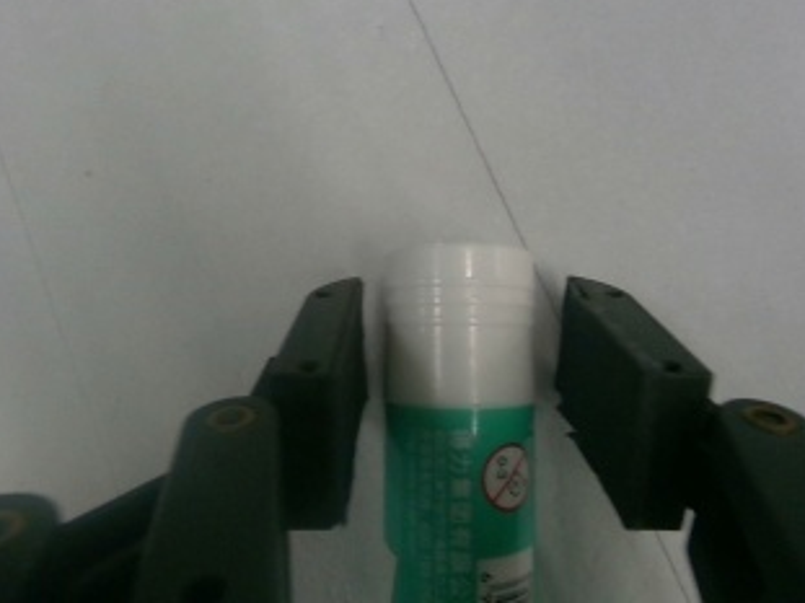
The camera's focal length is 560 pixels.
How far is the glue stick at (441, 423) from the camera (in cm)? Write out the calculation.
Real size ≈ 2.2 cm
Opposite edges: (385, 424), (530, 422)
Size in pixels = √((530 - 385)² + (424 - 422)²) = 145 px
Distance from the camera = focal length · real size / size in pixels = 560 · 2.2 / 145 = 8.5 cm
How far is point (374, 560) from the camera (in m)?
0.11
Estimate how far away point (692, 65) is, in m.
0.12
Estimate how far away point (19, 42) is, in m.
0.12
